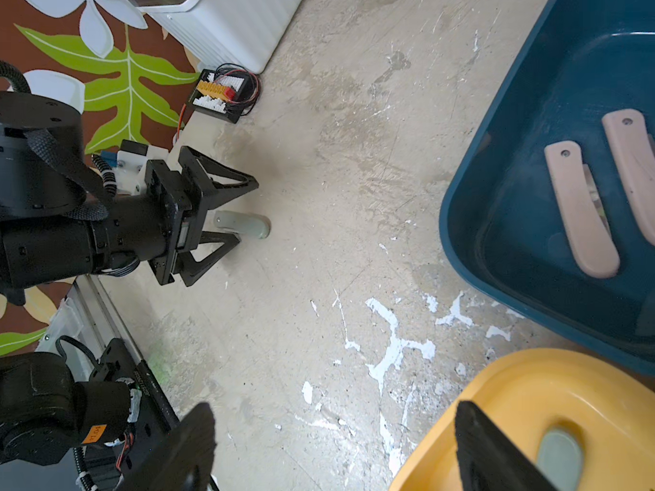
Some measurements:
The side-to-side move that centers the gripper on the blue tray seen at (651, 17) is 232 mm right.
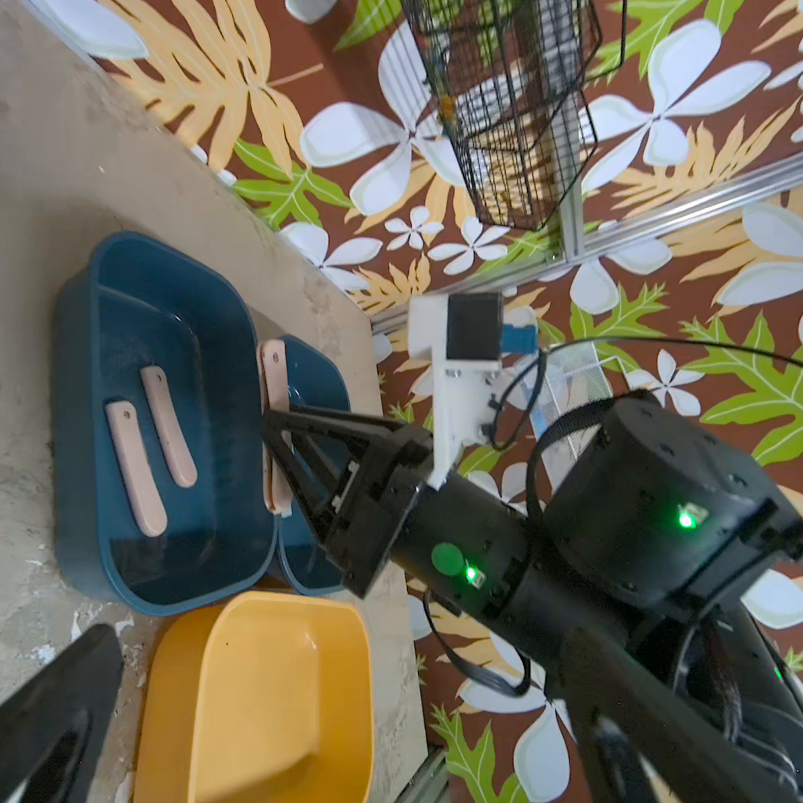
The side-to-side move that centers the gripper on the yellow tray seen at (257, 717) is 74 mm left.
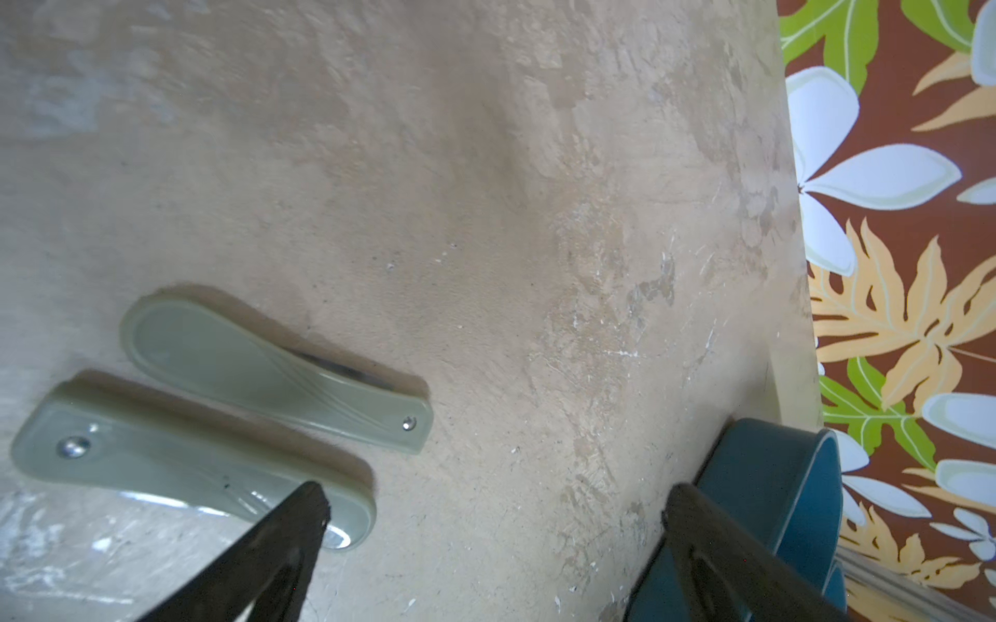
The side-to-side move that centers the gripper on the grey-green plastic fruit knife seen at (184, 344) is 87 mm left.
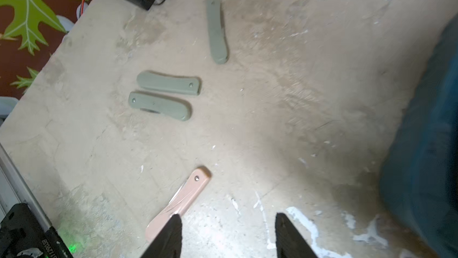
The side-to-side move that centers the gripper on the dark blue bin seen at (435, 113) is 149 mm right.
